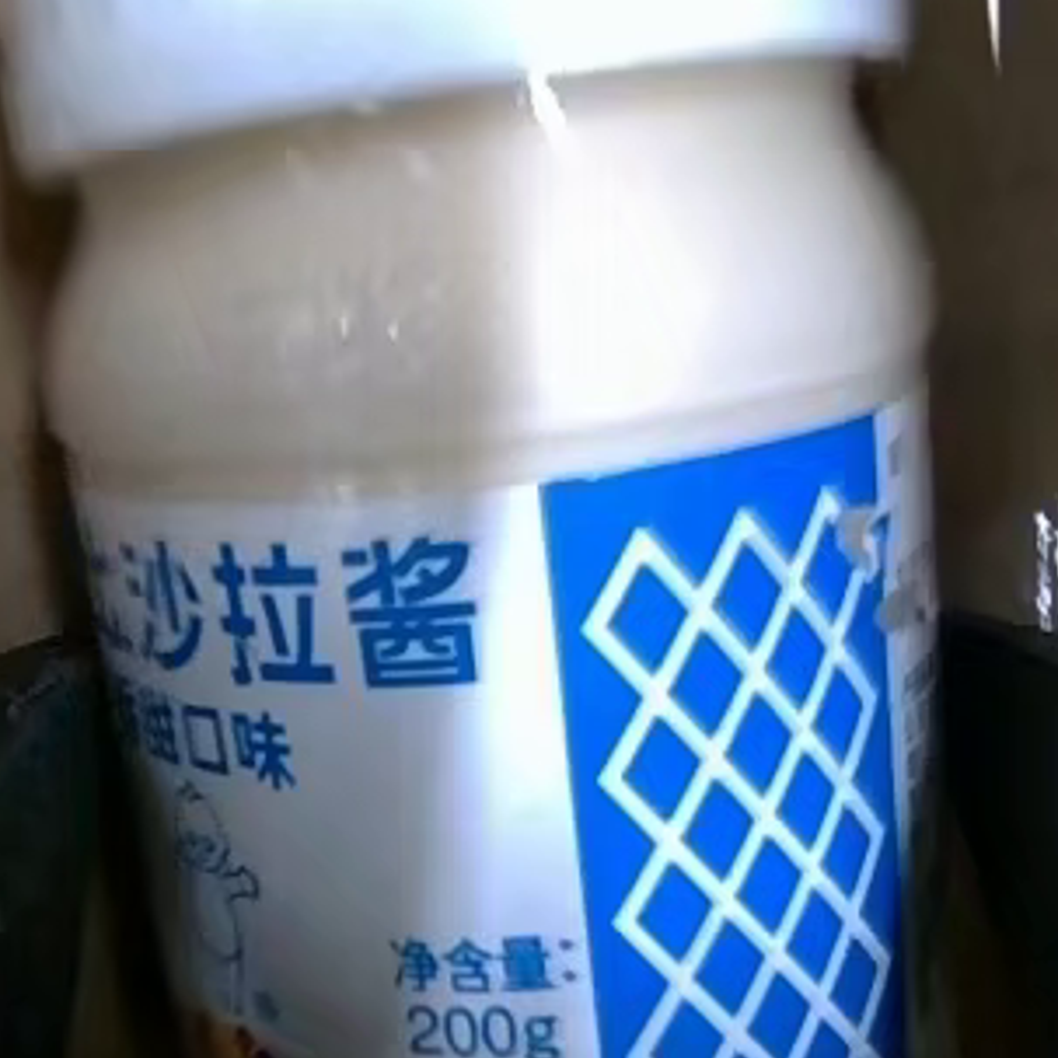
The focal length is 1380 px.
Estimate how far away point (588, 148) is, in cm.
6.9
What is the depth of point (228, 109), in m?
0.071
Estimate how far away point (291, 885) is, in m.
0.077
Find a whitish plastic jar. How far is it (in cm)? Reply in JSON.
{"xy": [487, 392], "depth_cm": 6.8}
